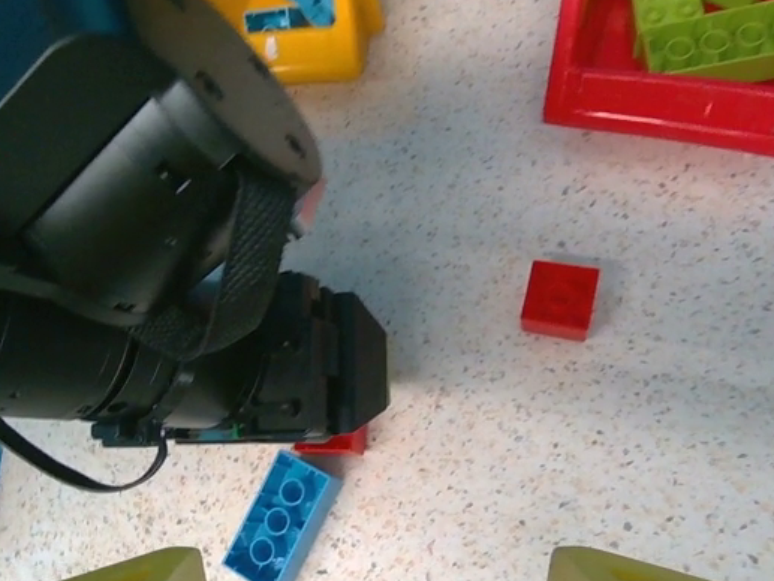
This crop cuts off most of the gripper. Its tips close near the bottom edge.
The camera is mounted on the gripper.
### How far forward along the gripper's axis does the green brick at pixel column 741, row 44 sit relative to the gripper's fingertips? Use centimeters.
The green brick at pixel column 741, row 44: 25.6 cm.

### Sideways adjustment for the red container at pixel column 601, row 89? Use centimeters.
11.1 cm to the right, more or less.

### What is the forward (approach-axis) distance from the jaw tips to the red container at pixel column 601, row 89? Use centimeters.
The red container at pixel column 601, row 89 is 24.2 cm ahead.

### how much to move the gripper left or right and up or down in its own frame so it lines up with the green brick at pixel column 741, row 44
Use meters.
You'd move 0.182 m to the right and 0.084 m up.

